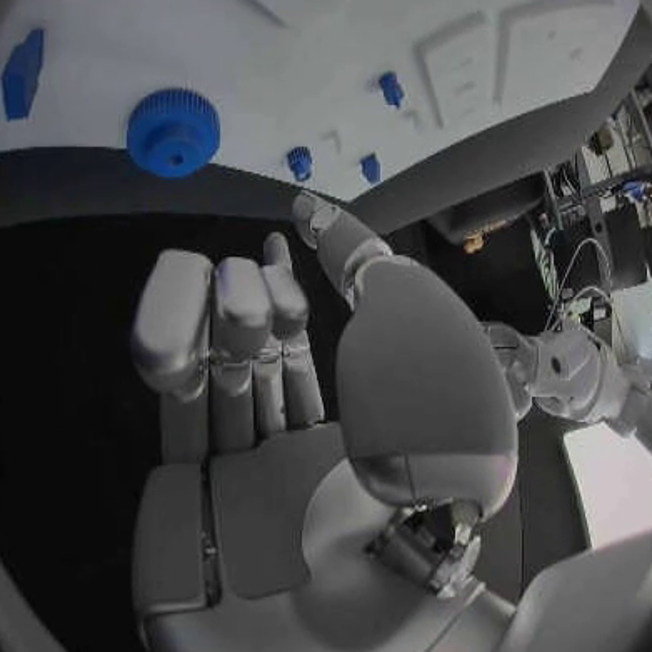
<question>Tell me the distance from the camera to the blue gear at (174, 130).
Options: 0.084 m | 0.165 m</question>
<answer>0.084 m</answer>
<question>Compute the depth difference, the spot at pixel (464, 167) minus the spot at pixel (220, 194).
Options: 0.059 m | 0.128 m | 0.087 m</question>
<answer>0.087 m</answer>
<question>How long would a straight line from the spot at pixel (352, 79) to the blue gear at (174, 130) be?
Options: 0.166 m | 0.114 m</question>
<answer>0.114 m</answer>
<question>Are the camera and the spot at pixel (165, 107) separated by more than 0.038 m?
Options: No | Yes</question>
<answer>Yes</answer>
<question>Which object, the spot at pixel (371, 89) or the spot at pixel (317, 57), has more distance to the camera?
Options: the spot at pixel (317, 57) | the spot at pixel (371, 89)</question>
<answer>the spot at pixel (371, 89)</answer>
